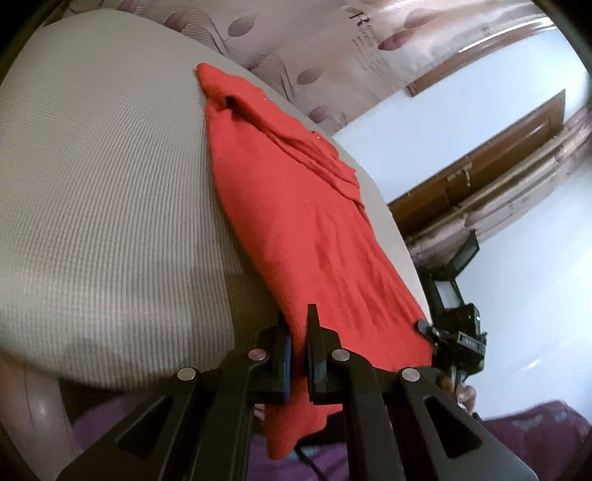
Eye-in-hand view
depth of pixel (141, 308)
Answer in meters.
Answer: 0.097
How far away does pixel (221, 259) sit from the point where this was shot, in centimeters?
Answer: 15.5
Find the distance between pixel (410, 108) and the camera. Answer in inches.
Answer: 24.6
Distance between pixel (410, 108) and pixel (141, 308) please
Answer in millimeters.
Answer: 893
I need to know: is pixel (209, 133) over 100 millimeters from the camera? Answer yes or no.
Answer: Yes
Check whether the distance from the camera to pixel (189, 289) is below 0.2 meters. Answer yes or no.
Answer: Yes
